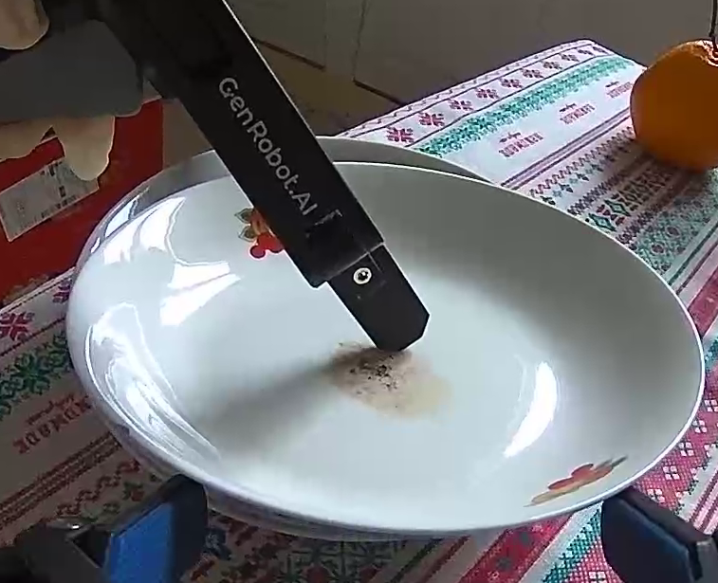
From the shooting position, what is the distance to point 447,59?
1.249 m

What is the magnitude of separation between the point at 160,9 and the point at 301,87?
142.3 centimetres

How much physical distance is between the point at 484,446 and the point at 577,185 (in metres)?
0.243

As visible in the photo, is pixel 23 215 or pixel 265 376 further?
pixel 23 215

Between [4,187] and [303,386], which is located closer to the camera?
[303,386]

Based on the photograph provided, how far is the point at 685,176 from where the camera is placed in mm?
398

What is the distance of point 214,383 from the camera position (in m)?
0.172

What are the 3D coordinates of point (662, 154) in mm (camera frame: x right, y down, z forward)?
(183, -85, 397)

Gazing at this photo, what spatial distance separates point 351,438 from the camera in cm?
16.3

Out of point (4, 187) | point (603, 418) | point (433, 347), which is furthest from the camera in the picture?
point (4, 187)

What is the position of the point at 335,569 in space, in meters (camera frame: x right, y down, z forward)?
(-0.008, 0.082, 0.198)

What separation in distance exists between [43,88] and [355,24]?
4.116 ft

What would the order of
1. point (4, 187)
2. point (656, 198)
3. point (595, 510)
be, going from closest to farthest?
point (595, 510)
point (656, 198)
point (4, 187)

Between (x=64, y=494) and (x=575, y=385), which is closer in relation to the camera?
(x=575, y=385)

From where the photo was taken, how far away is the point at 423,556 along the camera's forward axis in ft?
0.671

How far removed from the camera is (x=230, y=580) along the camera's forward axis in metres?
0.192

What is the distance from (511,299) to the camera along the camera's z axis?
0.205 metres

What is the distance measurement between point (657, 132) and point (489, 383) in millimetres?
281

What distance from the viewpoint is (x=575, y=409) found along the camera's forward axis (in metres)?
0.170

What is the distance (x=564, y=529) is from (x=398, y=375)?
3.44 inches

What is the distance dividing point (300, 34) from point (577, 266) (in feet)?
4.482

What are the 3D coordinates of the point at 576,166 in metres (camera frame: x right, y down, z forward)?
(0.122, -0.072, 0.385)

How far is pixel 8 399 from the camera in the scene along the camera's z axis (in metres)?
0.227
